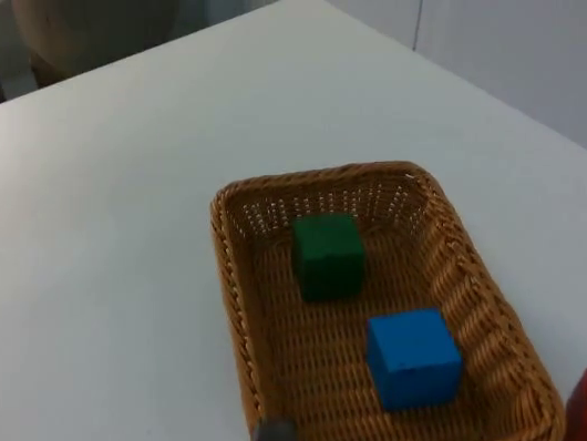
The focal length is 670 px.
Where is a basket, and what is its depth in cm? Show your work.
Location: (300, 351)
Endpoints: (235, 348), (503, 299)
Span in pixels = √((503 − 235)² + (348 − 299)²) = 272 px
Physical span ≈ 19.4 cm
Depth = focal length × physical span / span in pixels = 670 × 19.4 / 272 = 47.8 cm
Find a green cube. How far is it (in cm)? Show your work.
Location: (327, 246)
Endpoints: (328, 214), (328, 299)
Span in pixels = 299 − 214 = 85 px
Physical span ≈ 7.0 cm
Depth = focal length × physical span / span in pixels = 670 × 7.0 / 85 = 55.2 cm
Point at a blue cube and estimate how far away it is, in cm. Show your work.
Location: (413, 354)
Endpoints: (406, 313), (422, 405)
Span in pixels = √((422 − 406)² + (405 − 313)²) = 93 px
Physical span ≈ 6.7 cm
Depth = focal length × physical span / span in pixels = 670 × 6.7 / 93 = 48.3 cm
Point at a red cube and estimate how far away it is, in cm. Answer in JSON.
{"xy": [576, 438], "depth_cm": 44.6}
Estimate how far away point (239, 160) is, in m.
0.71
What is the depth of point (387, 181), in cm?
59.1
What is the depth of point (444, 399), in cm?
48.1
